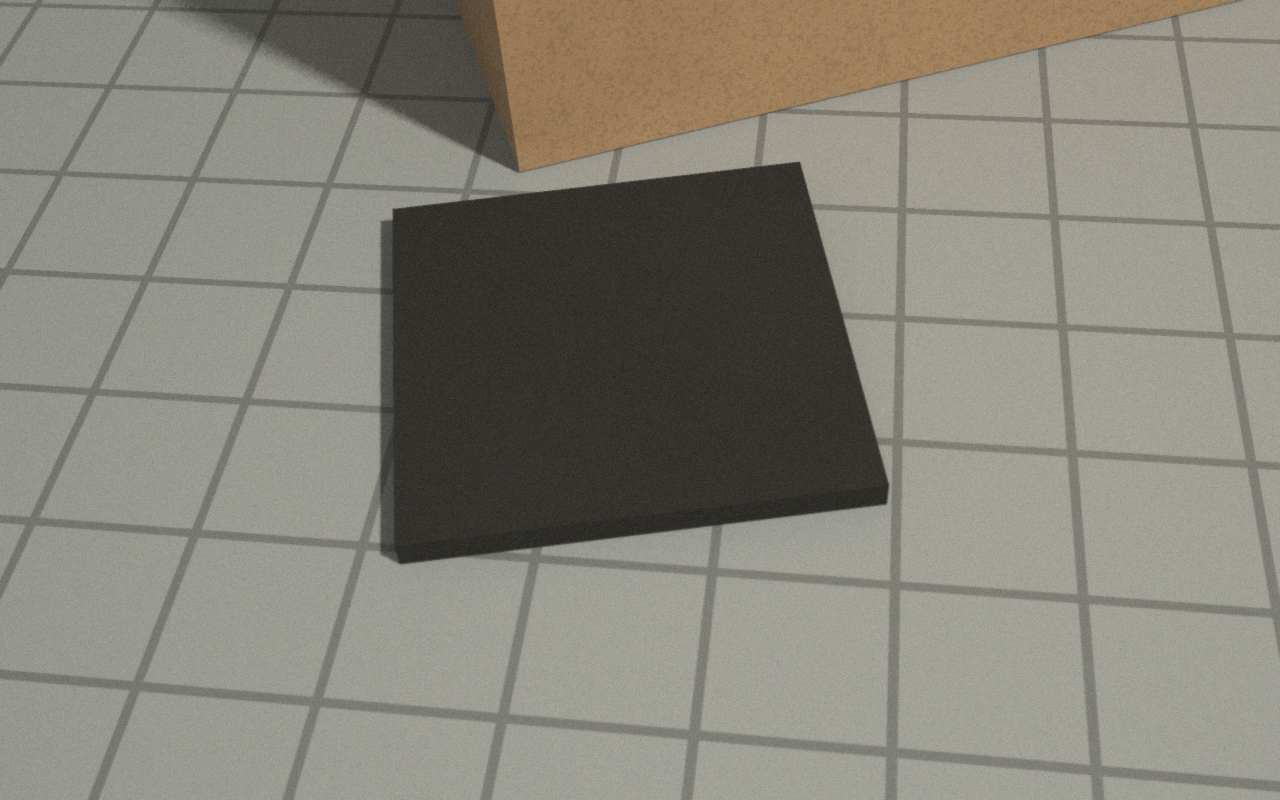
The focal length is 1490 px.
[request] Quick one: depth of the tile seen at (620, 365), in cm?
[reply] Approx. 34.6 centimetres.
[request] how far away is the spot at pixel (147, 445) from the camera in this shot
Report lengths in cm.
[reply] Approx. 34.8 centimetres.
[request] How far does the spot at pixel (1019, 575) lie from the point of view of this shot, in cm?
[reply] Approx. 31.2 centimetres.
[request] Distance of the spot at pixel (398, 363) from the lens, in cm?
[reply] Approx. 35.0 centimetres.
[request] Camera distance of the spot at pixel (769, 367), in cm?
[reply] Approx. 34.3 centimetres.
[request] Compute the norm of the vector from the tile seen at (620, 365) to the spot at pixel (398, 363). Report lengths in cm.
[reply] Approx. 5.2 centimetres.
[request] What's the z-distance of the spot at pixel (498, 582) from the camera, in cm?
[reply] Approx. 31.8 centimetres.
